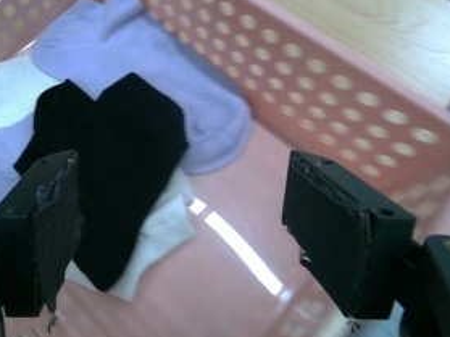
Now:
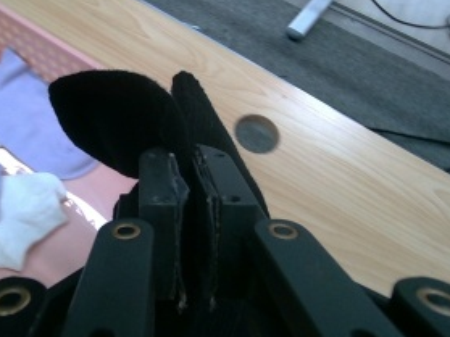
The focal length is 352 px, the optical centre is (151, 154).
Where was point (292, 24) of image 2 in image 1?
out of view
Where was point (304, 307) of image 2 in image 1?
on the gripper
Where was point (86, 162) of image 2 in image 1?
[222, 150]
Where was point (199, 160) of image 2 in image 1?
on the gripper
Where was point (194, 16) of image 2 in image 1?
out of view
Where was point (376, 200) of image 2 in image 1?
out of view
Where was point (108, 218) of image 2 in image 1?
[254, 238]
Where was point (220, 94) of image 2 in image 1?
[421, 59]
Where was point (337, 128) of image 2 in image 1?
out of view
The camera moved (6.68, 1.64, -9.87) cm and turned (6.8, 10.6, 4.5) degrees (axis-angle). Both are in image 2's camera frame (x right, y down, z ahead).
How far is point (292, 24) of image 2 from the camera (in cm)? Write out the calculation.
Same point in image 1: out of view, so can't triangulate
Depth by eye ~ 128.4 cm
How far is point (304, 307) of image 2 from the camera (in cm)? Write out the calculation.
Same point in image 1: it moves with the camera, so can't triangulate
Depth by eye ~ 5.1 cm
